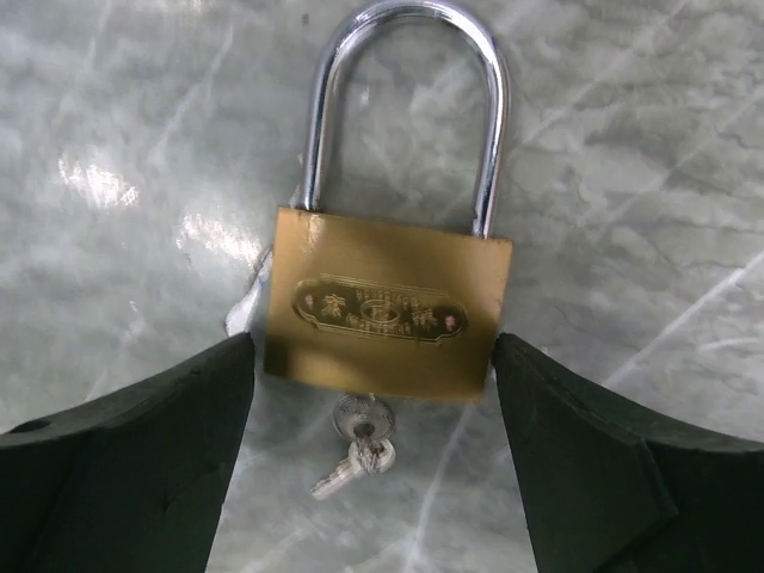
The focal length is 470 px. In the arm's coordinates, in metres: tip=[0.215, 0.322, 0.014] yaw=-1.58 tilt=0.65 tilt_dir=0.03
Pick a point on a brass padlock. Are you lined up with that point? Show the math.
Brass padlock: at (386, 309)
Going straight down, the gripper lands at: (374, 342)
Offset right in the picture: about 0.005 m
Offset up in the picture: about 0.014 m
Picture right, in the arm's axes = (cos(yaw), sin(yaw)) = (cos(-1.58), sin(-1.58)) = (-0.009, -1.000)
Picture up, in the arm's axes = (-sin(yaw), cos(yaw)) = (1.000, -0.009)
Move = offset right * picture right + offset up * picture up = 0.005 * (-0.009, -1.000) + 0.014 * (1.000, -0.009) = (0.014, -0.005) m
Goal = tip + move = (0.215, 0.322) + (0.014, -0.005) = (0.229, 0.317) m
Length of the move = sqrt(0.014^2 + (-0.005)^2) = 0.015 m
Lined up (within 0.02 m)? 0.015 < 0.02, so yes
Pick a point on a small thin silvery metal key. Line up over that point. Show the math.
Small thin silvery metal key: at (367, 458)
Going straight down, the gripper lands at: (374, 342)
Offset right in the picture: about -0.003 m
Offset up in the picture: about -0.044 m
Picture right, in the arm's axes = (cos(yaw), sin(yaw)) = (cos(-1.58), sin(-1.58)) = (-0.009, -1.000)
Picture up, in the arm's axes = (-sin(yaw), cos(yaw)) = (1.000, -0.009)
Move = offset right * picture right + offset up * picture up = -0.003 * (-0.009, -1.000) + (-0.044) * (1.000, -0.009) = (-0.044, 0.003) m
Goal = tip + move = (0.215, 0.322) + (-0.044, 0.003) = (0.171, 0.325) m
Length of the move = sqrt((-0.044)^2 + 0.003^2) = 0.044 m
Lined up to begin with (within 0.02 m)? 0.044 >= 0.02, so no
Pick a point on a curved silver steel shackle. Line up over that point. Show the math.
Curved silver steel shackle: at (353, 32)
Going straight down, the gripper lands at: (374, 342)
Offset right in the picture: about -0.004 m
Offset up in the picture: about 0.090 m
Picture right, in the arm's axes = (cos(yaw), sin(yaw)) = (cos(-1.58), sin(-1.58)) = (-0.009, -1.000)
Picture up, in the arm's axes = (-sin(yaw), cos(yaw)) = (1.000, -0.009)
Move = offset right * picture right + offset up * picture up = -0.004 * (-0.009, -1.000) + 0.090 * (1.000, -0.009) = (0.090, 0.003) m
Goal = tip + move = (0.215, 0.322) + (0.090, 0.003) = (0.305, 0.325) m
Length of the move = sqrt(0.090^2 + 0.003^2) = 0.090 m
Lined up to begin with (within 0.02 m)? 0.090 >= 0.02, so no
